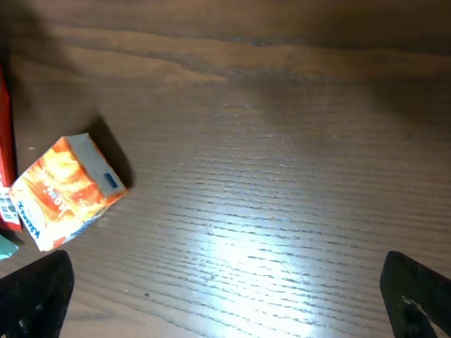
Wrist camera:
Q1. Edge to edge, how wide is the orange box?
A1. 73 mm

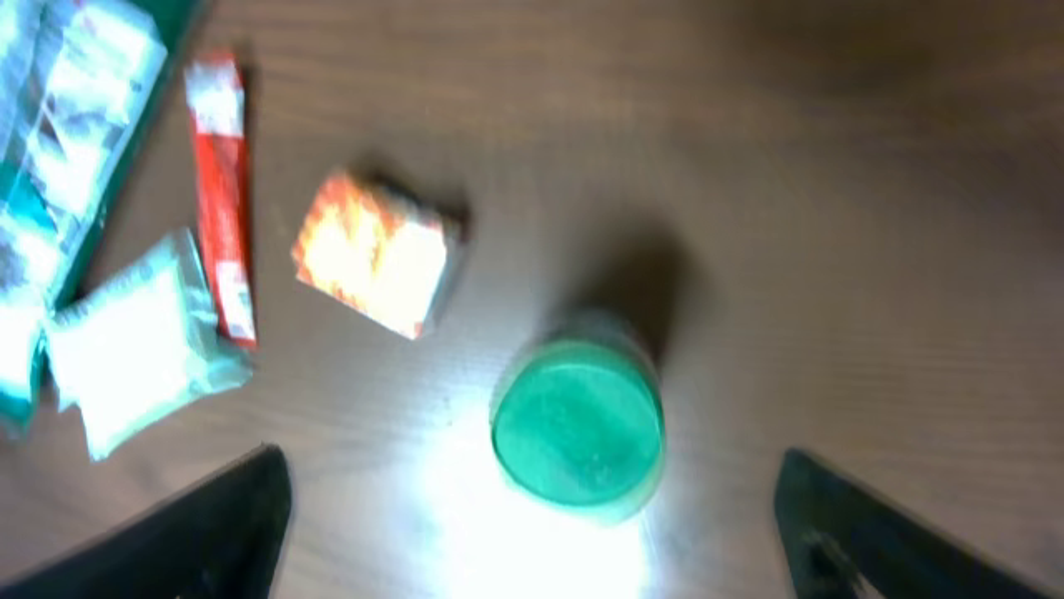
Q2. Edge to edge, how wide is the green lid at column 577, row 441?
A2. 57 mm

